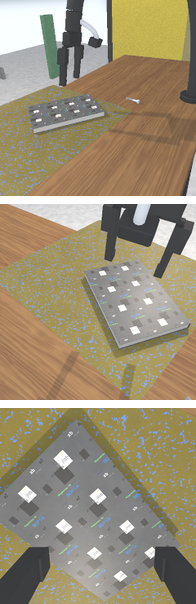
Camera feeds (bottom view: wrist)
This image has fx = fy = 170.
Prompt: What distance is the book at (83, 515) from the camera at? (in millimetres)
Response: 234 millimetres

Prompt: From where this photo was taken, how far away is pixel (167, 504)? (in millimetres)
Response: 260 millimetres

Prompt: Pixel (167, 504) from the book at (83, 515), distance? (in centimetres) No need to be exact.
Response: 13 centimetres

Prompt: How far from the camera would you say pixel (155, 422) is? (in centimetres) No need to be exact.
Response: 22 centimetres

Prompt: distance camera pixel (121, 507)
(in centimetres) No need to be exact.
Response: 23 centimetres

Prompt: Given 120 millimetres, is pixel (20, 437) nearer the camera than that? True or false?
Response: False

